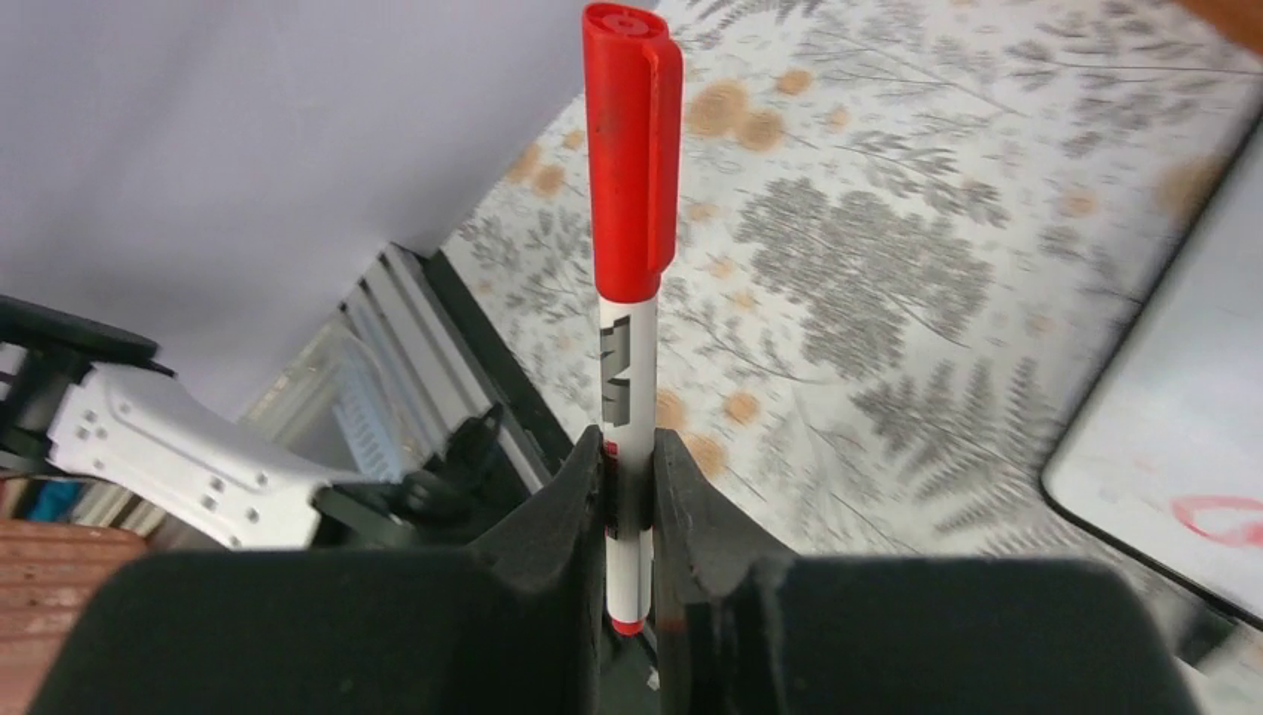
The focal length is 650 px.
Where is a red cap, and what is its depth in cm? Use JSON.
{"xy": [633, 63], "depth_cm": 8.4}
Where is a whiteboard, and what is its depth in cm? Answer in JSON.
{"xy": [1155, 465], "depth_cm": 23.5}
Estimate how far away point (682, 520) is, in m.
0.092
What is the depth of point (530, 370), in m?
0.467
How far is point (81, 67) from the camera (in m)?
0.378
